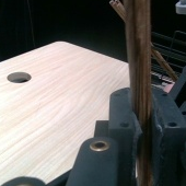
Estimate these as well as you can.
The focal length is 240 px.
Query: What's the camera's distance to the chopstick at (140, 60) in centimeters? No need to be exact. Digits only.
Result: 8
Query: Tell me the distance from the viewpoint to the point at (52, 141). (Unit: centimeters) No need to be exact. Digits only.
Result: 38
Query: Between the point at (142, 17) and the point at (115, 90), how far is it in centimeters? No need to be exact. Digits only.
Result: 46
Query: Let me check the distance from the point at (69, 65) to the chopstick at (140, 60). (Unit: centimeters) No need to be exact. Digits only.
Result: 54
Query: So how far away from us is the point at (115, 90) in this picture in centimeters? No need to be exact. Digits only.
Result: 54
